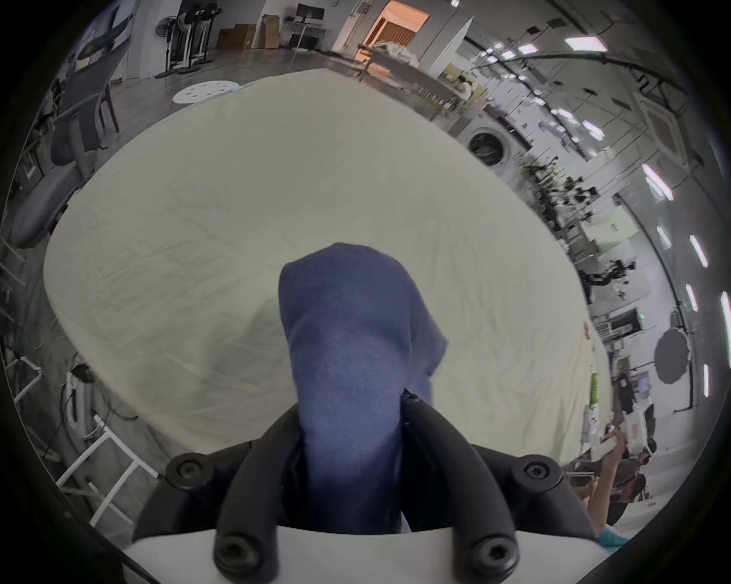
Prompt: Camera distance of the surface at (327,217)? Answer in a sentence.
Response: The photo places the surface at (327,217) at a depth of 306 millimeters.

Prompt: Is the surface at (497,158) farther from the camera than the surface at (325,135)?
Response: yes

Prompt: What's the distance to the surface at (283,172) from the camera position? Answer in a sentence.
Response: The distance between the lens and the surface at (283,172) is 306 millimeters.

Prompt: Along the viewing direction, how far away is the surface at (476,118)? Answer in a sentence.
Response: The z-distance from the camera to the surface at (476,118) is 1284 millimeters.

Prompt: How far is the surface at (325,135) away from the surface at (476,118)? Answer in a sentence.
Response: distance from the surface at (325,135) to the surface at (476,118) is roughly 1791 millimeters

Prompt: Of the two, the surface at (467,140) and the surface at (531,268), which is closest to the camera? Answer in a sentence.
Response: For the surface at (467,140) versus the surface at (531,268), closer to the camera is the surface at (531,268).

